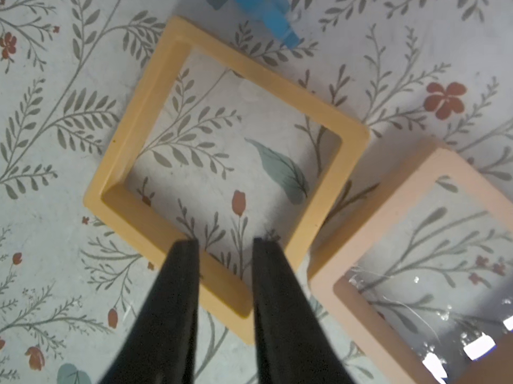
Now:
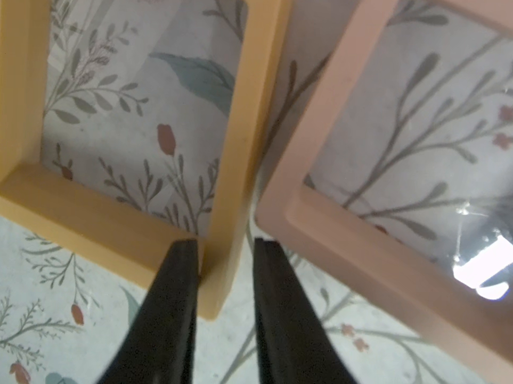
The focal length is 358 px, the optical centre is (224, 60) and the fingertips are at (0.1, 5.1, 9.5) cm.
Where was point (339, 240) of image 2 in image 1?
[358, 315]
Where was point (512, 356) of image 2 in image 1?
out of view
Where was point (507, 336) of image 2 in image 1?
out of view
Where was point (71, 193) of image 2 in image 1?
[151, 218]
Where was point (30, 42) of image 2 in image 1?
[158, 98]
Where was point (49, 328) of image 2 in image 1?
[80, 324]
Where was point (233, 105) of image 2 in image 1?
[312, 205]
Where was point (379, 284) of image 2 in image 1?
[379, 351]
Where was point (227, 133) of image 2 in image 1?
[301, 221]
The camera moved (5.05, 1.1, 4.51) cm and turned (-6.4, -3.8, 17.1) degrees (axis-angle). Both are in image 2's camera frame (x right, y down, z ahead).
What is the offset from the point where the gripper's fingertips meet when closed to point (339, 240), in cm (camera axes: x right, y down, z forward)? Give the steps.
In image 1: (358, 315)
Lens distortion: small
Without the rotation = (358, 315) rotated by (6.4, 3.8, -17.1) degrees = (438, 216)
Disparity in x = 438 - 339 = 99 px
Pixels from centre = 438 - 224 = 214 px
Depth = (focal length · move right - pixels from centre · move ahead) / disparity = (358 · 5.05 - 214 · 4.51) / 99 = (1807.9 - 965.14) / 99 = 842.76 / 99 = 8.5 cm
Right of the camera ≈ 2.8 cm
Down from the camera ≈ 4.0 cm
From the fingertips = (right, down, depth) - fingertips = (2.8, 4.0, 8.5) - (0.1, 5.1, 9.5) = (2.7, -1.1, -1.0) cm
Would the fingertips close on that exact spot? maybe
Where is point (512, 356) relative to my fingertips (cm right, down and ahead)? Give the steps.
In image 1: out of view, so can't triangulate
Depth by eye ≈ 7.7 cm
Right of the camera ≈ 6.2 cm
Down from the camera ≈ 6.0 cm
From the fingertips = (right, down, depth) - fingertips = (6.2, 6.0, 7.7) - (0.1, 5.1, 9.5) = (6.1, 0.9, -1.8) cm
Would the fingertips close on that exact spot? no
